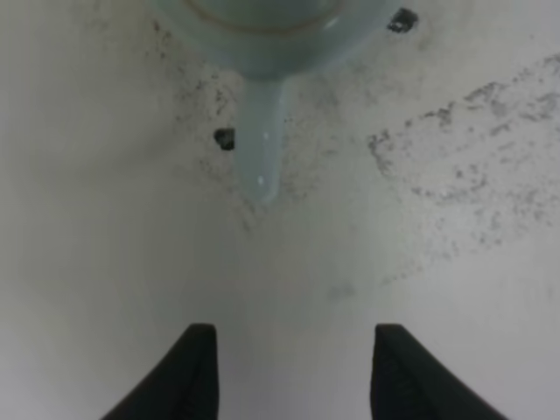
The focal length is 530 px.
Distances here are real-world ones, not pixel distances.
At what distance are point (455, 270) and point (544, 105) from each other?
0.225ft

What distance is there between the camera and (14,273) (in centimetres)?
23.0

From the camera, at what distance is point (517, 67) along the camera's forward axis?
176 mm

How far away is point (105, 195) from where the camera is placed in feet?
0.692

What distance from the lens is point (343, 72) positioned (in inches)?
7.17

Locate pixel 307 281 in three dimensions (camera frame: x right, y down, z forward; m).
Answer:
(0.010, 0.028, 0.218)

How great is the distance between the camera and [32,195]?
0.214 m

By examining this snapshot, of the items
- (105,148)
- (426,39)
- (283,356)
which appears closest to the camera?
(426,39)

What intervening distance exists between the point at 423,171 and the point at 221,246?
8.4 centimetres

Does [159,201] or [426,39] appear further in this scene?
[159,201]

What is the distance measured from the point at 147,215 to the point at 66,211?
33 millimetres

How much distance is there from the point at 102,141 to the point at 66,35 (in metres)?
0.039

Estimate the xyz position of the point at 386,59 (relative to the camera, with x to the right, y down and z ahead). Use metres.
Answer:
(0.034, -0.052, 0.179)

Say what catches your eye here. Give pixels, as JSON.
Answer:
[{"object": "teapot", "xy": [253, 36]}]

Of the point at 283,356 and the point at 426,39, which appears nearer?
the point at 426,39

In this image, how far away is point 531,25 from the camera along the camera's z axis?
0.560 ft

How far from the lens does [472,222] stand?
0.201m

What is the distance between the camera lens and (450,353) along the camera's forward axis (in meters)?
0.225
